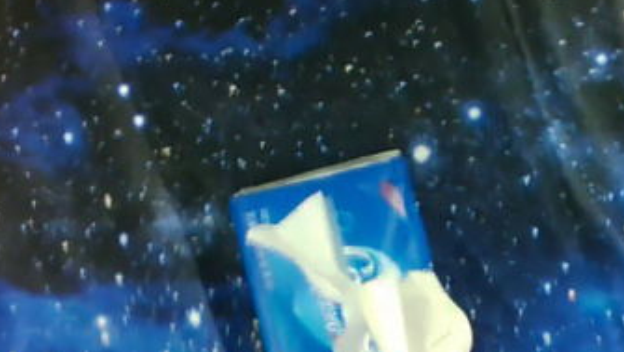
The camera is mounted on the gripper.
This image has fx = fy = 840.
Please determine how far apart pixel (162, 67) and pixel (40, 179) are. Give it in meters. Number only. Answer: 0.092
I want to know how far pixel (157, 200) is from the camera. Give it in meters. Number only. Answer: 0.486
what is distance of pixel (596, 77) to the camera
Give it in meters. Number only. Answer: 0.467
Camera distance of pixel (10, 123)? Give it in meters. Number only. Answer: 0.489
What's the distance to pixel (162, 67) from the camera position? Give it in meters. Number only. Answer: 0.482
